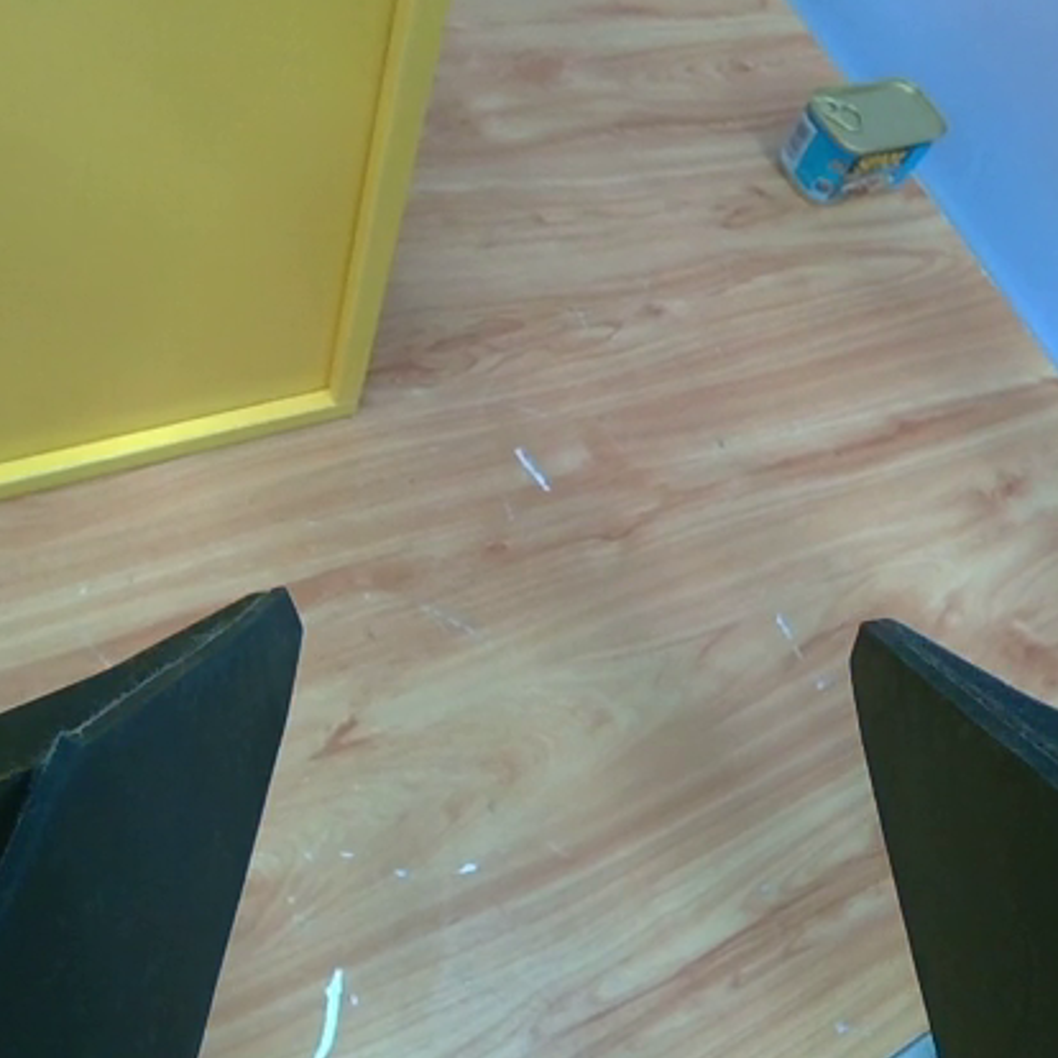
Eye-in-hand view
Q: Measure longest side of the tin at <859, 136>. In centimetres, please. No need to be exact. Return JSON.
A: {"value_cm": 11}
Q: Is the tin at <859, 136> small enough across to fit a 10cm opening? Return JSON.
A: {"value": true}
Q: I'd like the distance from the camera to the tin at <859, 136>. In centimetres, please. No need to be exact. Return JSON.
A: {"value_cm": 62}
